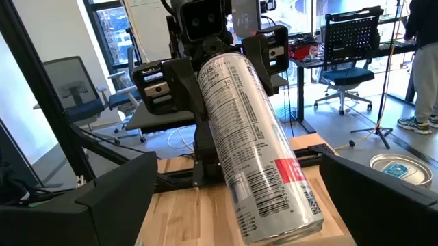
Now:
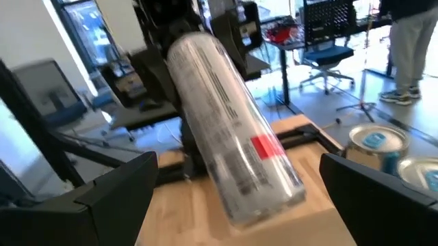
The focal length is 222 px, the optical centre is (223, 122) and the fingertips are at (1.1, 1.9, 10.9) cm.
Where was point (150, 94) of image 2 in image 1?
[175, 102]
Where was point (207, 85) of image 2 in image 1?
[236, 102]
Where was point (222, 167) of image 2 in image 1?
[243, 185]
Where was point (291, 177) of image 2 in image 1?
[310, 203]
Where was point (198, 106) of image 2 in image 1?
[225, 122]
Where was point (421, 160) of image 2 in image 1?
out of view
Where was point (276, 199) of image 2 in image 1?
[294, 224]
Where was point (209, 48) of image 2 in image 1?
[241, 68]
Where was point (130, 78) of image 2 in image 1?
[159, 85]
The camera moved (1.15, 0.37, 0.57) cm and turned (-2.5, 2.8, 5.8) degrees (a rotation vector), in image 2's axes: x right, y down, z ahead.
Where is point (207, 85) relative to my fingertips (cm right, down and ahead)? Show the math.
In image 1: (236, 102)
Lens distortion: small
Without the rotation = (236, 102) rotated by (2.5, -2.8, -5.8) degrees = (223, 92)
Shift in x = 223 - 207 = 16 px
Pixels from centre = 223 - 223 = 0 px
Depth = (focal length · move right - pixels from centre · move ahead) / shift = (222 · 1.15 - 0 · 0.57) / 16 = (255.3 - 0) / 16 = 255.3 / 16 = 16.0 cm
Right of the camera = (x - centre x) · depth / focal length = (207 - 223) · 16.0 / 222 = -1.2 cm
Down from the camera = (y - centre y) · depth / focal length = (85 - 122) · 16.0 / 222 = -2.7 cm
From the fingertips = (right, down, depth) - fingertips = (-1.2, -2.7, 16.0) - (1.1, 1.9, 10.9) = (-2.3, -4.6, 5.1) cm
Would closing now pinch that exact spot? no
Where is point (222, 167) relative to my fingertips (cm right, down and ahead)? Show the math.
In image 1: (243, 185)
Lens distortion: small
Without the rotation = (243, 185) rotated by (2.5, -2.8, -5.8) degrees = (238, 173)
Shift in x = 238 - 222 = 16 px
Pixels from centre = 238 - 223 = 15 px
Depth = (focal length · move right - pixels from centre · move ahead) / shift = (222 · 1.15 - 15 · 0.57) / 16 = (255.3 - 8.55) / 16 = 246.75 / 16 = 15.4 cm
Right of the camera = (x - centre x) · depth / focal length = (222 - 223) · 15.4 / 222 = -0.1 cm
Down from the camera = (y - centre y) · depth / focal length = (167 - 122) · 15.4 / 222 = 3.1 cm
From the fingertips = (right, down, depth) - fingertips = (-0.1, 3.1, 15.4) - (1.1, 1.9, 10.9) = (-1.2, 1.2, 4.5) cm
Would closing now pinch that exact spot? no
